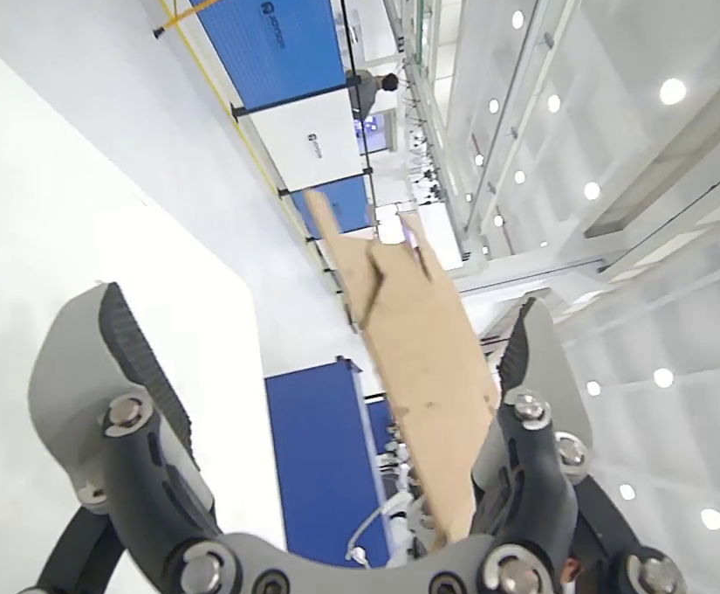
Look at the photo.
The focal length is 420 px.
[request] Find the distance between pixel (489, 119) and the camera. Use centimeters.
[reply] 646.3 cm
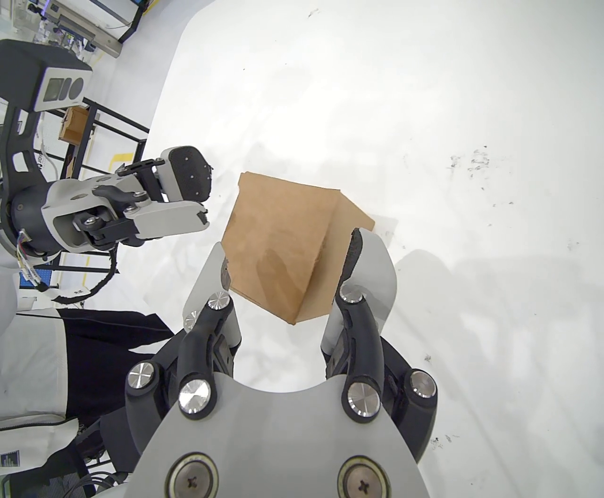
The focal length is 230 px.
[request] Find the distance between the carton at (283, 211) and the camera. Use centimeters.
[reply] 13.3 cm
